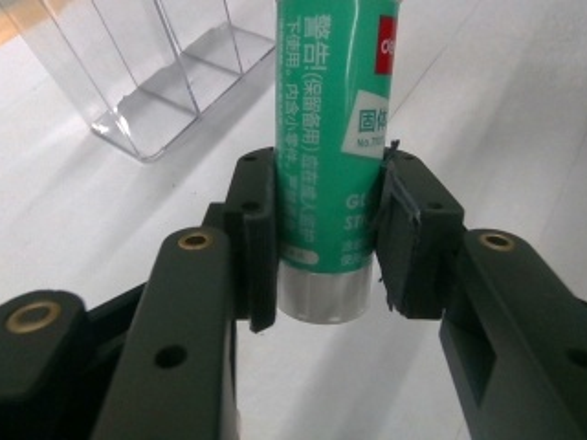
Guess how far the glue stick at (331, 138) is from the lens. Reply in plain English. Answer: The glue stick at (331, 138) sits about 0.09 metres away.
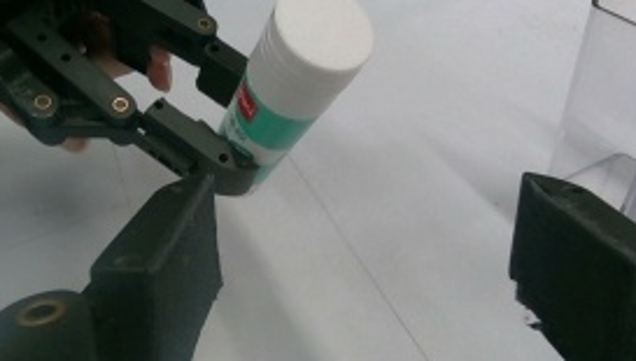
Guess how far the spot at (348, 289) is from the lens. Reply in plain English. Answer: The spot at (348, 289) sits about 0.23 metres away.
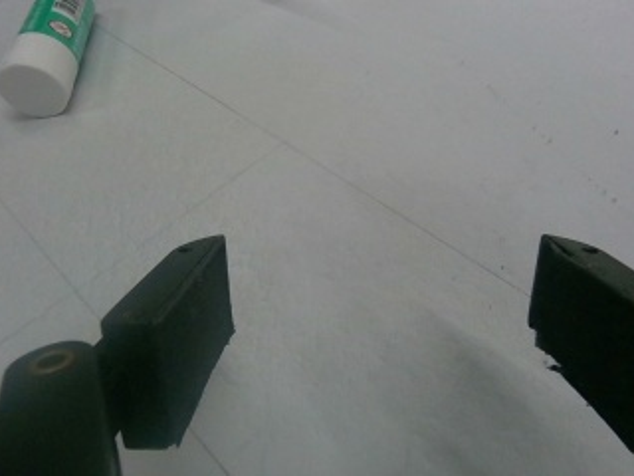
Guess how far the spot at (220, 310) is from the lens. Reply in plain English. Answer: The spot at (220, 310) sits about 0.09 metres away.
